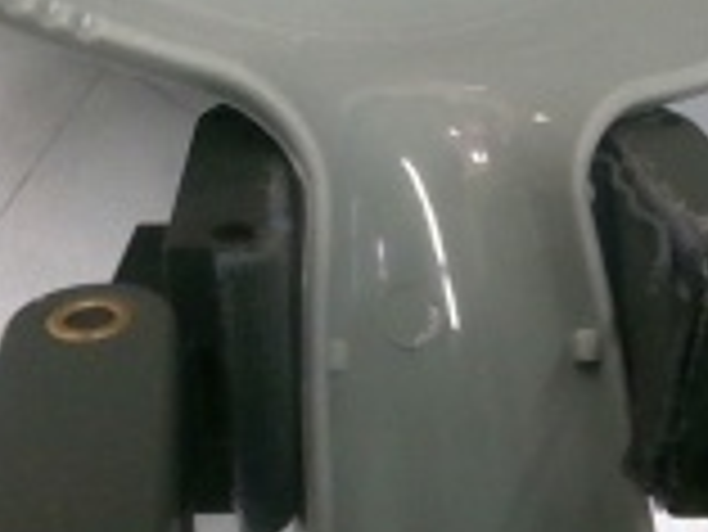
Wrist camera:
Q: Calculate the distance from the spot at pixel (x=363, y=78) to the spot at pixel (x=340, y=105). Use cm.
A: 0.6 cm.
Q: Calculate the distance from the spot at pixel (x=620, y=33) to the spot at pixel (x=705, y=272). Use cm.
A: 4.9 cm.
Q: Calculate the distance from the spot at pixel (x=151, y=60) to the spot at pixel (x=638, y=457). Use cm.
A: 5.8 cm.
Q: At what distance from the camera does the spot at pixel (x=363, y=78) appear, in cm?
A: 10.7 cm.
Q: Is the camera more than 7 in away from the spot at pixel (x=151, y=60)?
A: No.
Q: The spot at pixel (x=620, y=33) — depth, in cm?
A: 11.9 cm.
